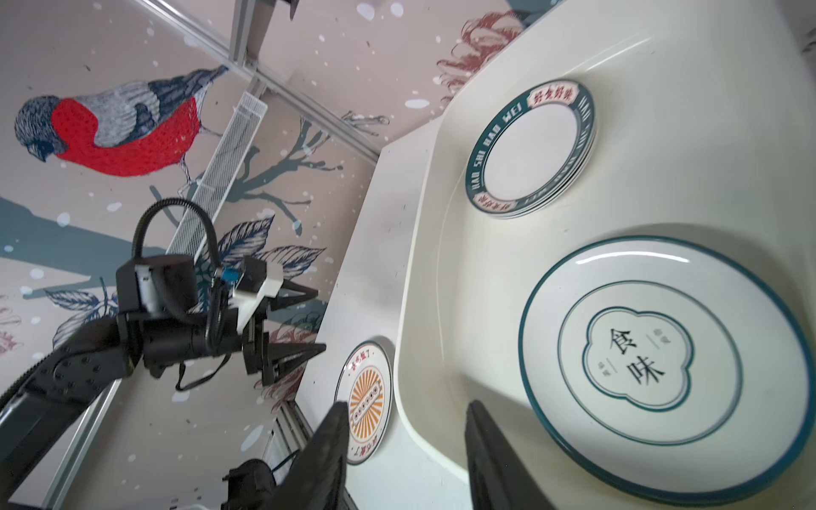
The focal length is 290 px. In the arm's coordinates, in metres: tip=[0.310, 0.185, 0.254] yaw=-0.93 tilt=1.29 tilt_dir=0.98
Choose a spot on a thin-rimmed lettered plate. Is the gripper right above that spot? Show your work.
Thin-rimmed lettered plate: at (531, 149)
Going straight down, the gripper lands at: (633, 455)
Error right in the image ~ 0.025 m (as if seen from straight overhead; perspective puts the point's pixel left of the landing spot)
Error up in the image ~ 0.313 m
Image right, in the arm's axes = (cos(yaw), sin(yaw)) = (cos(-0.93), sin(-0.93)) = (0.598, -0.802)
Image up, in the arm's axes = (-sin(yaw), cos(yaw)) = (0.802, 0.598)
Move = error right * image right + error up * image up = 0.025 * (0.598, -0.802) + 0.313 * (0.802, 0.598) = (0.266, 0.167) m
Goal = tip + move = (0.310, 0.185) + (0.266, 0.167) = (0.576, 0.352) m
Length of the move = sqrt(0.266**2 + 0.167**2) = 0.314 m
Lined up (within 0.02 m)? 0.314 >= 0.02, so no
